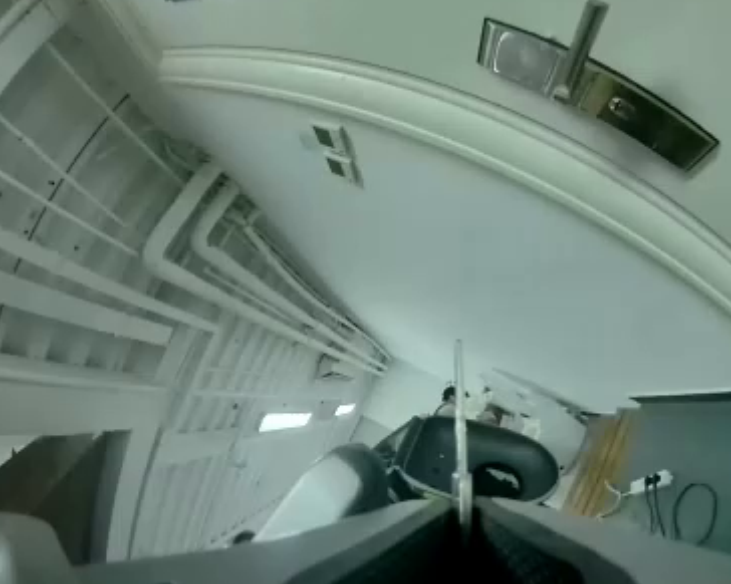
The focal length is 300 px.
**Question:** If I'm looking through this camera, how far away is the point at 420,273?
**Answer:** 125.0 cm

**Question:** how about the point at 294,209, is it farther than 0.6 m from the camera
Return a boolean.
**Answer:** true

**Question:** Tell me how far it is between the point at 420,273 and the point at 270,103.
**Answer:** 79.9 cm

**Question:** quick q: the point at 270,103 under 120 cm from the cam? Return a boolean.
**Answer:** true

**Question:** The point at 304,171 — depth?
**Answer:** 100.9 cm

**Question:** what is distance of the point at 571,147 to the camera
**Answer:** 38.0 cm

